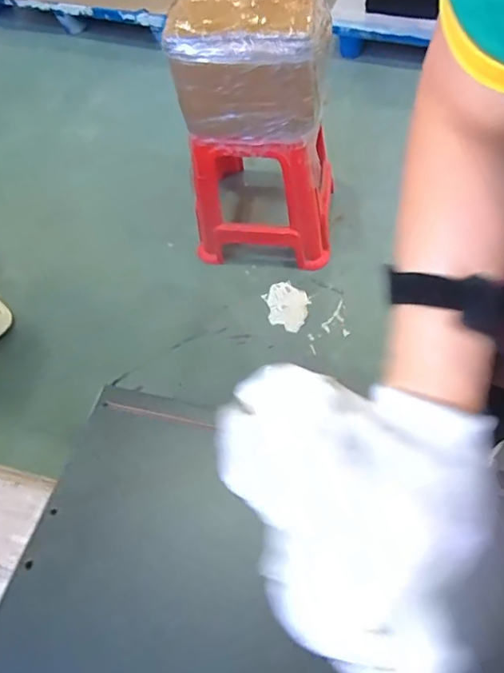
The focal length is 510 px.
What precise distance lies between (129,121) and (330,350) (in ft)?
4.20

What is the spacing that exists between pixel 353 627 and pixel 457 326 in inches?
7.02

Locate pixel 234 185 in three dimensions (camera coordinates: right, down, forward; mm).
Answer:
(-51, -502, 1629)

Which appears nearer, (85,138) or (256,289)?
(256,289)

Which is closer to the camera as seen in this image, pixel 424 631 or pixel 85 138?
pixel 424 631

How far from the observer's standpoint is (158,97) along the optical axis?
1954 mm

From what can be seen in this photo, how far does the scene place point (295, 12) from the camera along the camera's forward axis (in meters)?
0.95

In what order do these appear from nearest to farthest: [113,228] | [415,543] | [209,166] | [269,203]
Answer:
[415,543] → [209,166] → [269,203] → [113,228]

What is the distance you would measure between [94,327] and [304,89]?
780mm

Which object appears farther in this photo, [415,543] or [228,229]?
[228,229]

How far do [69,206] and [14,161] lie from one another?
0.794ft

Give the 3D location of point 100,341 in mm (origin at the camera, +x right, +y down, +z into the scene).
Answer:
(-365, 0, 1327)

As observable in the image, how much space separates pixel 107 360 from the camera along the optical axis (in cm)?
130.0

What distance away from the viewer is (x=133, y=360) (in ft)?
4.32

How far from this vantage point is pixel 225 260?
1.51 m

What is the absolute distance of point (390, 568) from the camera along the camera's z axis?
0.931ft

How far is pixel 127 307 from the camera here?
1404 millimetres

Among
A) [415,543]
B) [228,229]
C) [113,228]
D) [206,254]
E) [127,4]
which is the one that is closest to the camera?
[415,543]

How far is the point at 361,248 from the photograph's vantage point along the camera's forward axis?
1460 millimetres

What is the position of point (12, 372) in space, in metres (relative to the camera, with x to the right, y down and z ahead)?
(-0.584, 0.073, 1.374)

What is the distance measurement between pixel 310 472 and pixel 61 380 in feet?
3.43

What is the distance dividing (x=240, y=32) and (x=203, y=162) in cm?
33.8

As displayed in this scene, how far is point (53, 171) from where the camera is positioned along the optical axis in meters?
1.85
